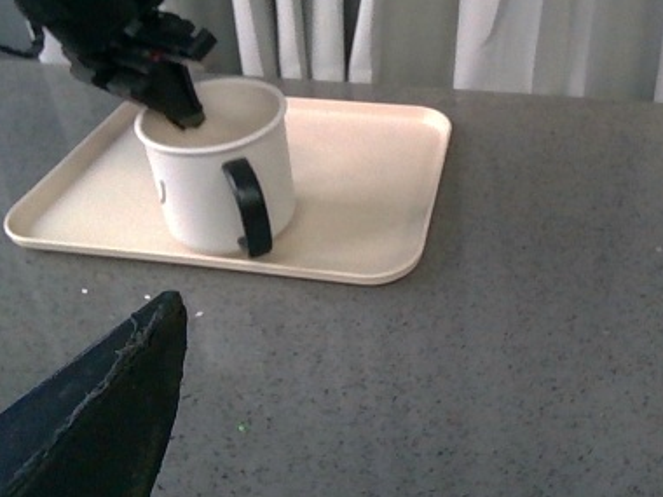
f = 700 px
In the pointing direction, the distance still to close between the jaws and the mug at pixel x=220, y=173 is 29 cm.
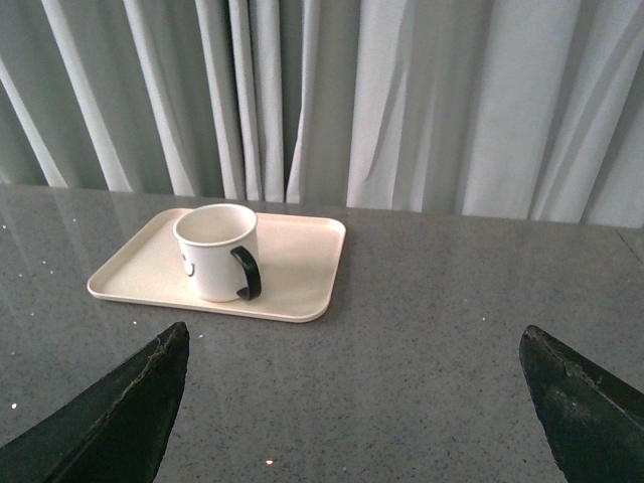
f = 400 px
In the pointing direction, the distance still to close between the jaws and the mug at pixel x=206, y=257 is 29 cm.
